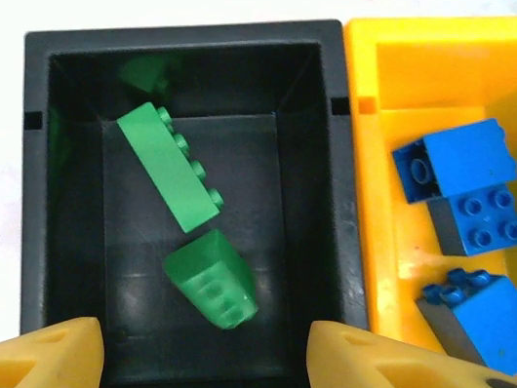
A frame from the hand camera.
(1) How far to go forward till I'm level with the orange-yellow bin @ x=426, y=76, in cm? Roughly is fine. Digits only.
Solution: 11
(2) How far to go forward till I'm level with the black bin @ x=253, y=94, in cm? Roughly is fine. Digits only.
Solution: 12
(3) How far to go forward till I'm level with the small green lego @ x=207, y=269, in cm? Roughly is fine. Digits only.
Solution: 6
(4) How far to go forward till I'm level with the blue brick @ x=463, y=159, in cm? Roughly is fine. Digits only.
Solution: 10
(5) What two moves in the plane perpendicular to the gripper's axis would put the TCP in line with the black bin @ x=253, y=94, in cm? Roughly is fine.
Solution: 2 to the right, then 4 up
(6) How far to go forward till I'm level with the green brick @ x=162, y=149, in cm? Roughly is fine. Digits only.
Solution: 10
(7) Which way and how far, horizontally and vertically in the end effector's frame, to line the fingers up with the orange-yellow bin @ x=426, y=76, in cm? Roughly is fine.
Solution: 10 to the right, then 5 up
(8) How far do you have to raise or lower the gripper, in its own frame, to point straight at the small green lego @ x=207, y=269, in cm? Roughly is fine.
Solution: 3 down
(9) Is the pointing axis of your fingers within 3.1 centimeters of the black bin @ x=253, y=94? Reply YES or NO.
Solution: NO.
